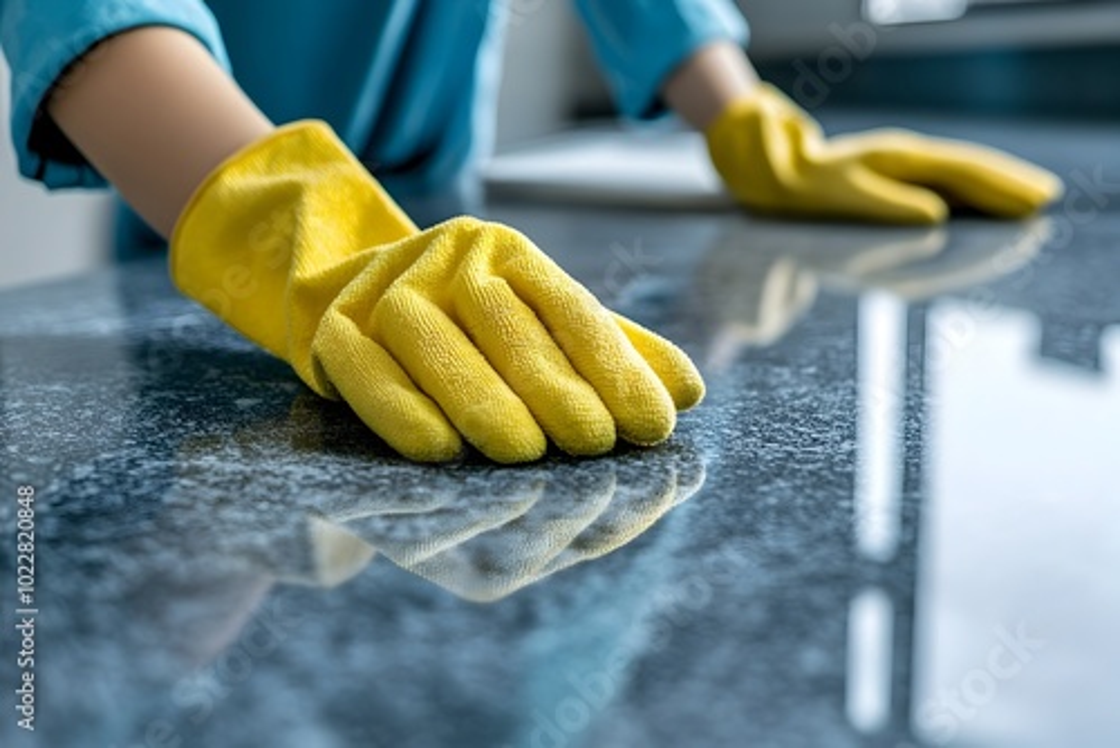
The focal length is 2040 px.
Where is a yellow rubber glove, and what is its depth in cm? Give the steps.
Location: (417, 312)
Opposite edges: (189, 204), (668, 428)
Apparent size = sqrt((668 - 189)^2 + (428 - 204)^2) = 529 px
Physical size ≈ 20.6 cm
Depth = focal length * physical size / apparent size = 2040 * 20.6 / 529 = 79.4 cm
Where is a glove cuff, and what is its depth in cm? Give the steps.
Location: (281, 236)
Opposite edges: (218, 316), (346, 146)
Apparent size = sqrt((346 - 218)^2 + (316 - 146)^2) = 213 px
Physical size ≈ 9.2 cm
Depth = focal length * physical size / apparent size = 2040 * 9.2 / 213 = 88.1 cm
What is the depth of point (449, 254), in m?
0.813
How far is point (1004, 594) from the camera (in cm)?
65.4
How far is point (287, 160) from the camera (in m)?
0.894
